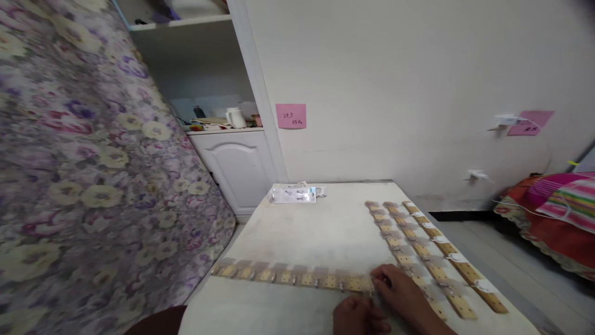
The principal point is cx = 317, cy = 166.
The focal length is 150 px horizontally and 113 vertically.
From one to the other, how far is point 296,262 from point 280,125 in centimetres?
69.9

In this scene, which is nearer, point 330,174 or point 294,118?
point 294,118

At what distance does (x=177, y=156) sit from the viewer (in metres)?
0.73

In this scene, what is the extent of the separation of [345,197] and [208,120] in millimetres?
866

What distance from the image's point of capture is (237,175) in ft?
3.03

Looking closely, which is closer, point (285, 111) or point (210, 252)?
point (285, 111)

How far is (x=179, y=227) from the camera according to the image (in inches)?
30.76

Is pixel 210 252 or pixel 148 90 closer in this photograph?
pixel 148 90

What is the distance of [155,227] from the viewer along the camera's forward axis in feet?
2.21

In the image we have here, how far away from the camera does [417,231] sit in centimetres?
49.2

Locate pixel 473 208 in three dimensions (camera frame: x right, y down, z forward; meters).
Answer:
(1.087, 0.390, 1.054)

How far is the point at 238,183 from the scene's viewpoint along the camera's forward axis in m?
0.96

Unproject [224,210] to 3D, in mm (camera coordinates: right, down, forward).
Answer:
(-617, 389, 1002)

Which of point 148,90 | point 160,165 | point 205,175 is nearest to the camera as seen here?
point 148,90

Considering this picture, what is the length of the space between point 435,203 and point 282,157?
1.09 metres

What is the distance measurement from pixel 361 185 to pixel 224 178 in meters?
0.84

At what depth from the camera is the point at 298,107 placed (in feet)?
2.24

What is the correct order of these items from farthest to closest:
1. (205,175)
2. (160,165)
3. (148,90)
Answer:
1. (205,175)
2. (160,165)
3. (148,90)

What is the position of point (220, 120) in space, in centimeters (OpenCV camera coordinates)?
(-52.0, -32.0, 81.1)

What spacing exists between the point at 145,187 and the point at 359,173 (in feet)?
3.30

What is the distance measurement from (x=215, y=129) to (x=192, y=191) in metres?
0.46

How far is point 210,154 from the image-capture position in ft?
2.75

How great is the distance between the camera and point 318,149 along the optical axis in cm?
78.8
